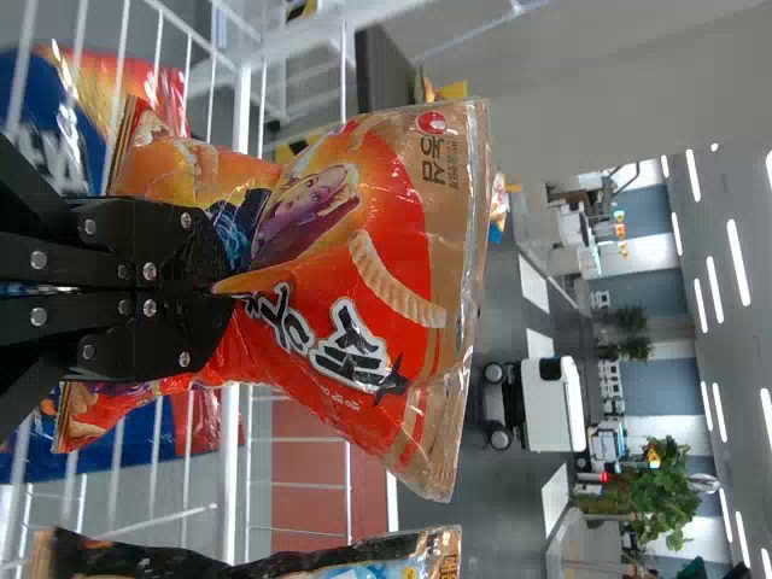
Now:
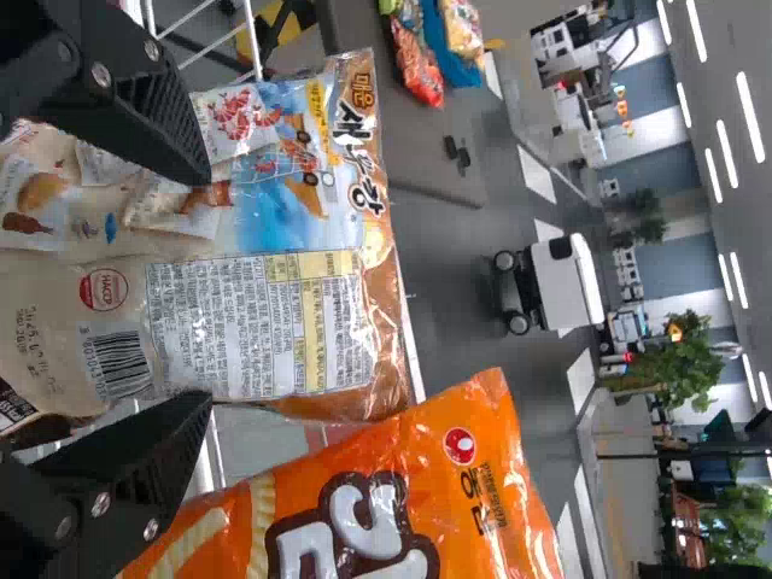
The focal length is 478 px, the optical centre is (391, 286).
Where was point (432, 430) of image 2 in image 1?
out of view
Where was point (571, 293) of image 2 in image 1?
[555, 415]
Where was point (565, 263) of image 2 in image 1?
[553, 385]
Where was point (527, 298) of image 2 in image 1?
[512, 412]
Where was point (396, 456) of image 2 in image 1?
out of view
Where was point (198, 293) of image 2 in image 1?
out of view
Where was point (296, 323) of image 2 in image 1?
out of view
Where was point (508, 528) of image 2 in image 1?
out of view
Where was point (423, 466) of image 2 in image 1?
out of view
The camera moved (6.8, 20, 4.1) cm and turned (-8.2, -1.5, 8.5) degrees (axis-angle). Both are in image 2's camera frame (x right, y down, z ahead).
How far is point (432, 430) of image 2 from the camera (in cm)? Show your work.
Match in image 1: out of view, so can't triangulate
Depth by eye ≈ 22.5 cm
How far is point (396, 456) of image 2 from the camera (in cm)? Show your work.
Match in image 1: out of view, so can't triangulate
Depth by eye ≈ 21.4 cm
